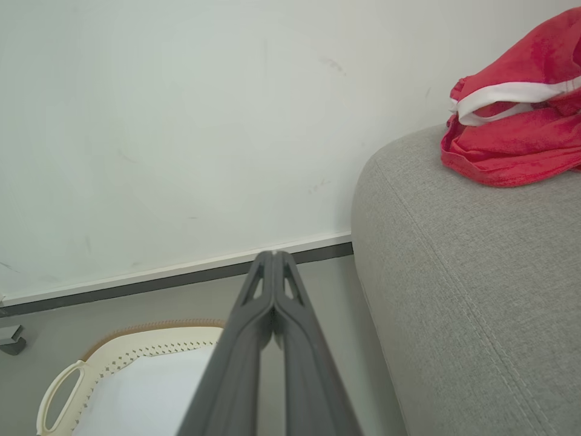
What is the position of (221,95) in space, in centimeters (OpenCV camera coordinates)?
(-12.2, -21.5, 53.1)

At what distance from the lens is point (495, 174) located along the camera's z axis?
27.4cm

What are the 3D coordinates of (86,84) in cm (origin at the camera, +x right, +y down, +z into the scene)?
(-35.7, -23.4, 50.5)

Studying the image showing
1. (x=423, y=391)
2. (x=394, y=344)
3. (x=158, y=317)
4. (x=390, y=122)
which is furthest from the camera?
(x=158, y=317)

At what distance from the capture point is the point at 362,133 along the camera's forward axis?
580mm

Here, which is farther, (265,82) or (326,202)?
(326,202)

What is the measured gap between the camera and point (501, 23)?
486mm

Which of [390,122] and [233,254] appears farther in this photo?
[233,254]

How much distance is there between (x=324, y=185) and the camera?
640 mm

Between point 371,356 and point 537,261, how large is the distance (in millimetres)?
386

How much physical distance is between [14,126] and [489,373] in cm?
79.6

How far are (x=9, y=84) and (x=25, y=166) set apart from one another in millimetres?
162

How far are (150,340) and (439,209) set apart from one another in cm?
50.0

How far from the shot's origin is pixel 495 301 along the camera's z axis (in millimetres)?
205

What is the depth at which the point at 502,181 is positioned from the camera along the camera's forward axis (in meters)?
0.27

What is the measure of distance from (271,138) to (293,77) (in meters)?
0.11

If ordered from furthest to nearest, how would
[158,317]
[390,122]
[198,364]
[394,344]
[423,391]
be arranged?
[158,317], [390,122], [198,364], [394,344], [423,391]

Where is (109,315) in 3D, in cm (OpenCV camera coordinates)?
(-48.6, 26.1, 74.3)

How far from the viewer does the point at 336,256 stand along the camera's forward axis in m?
0.74

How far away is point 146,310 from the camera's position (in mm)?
731

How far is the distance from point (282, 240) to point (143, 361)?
38.9 centimetres

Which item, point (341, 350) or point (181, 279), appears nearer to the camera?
point (341, 350)

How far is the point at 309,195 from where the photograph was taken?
0.65 m
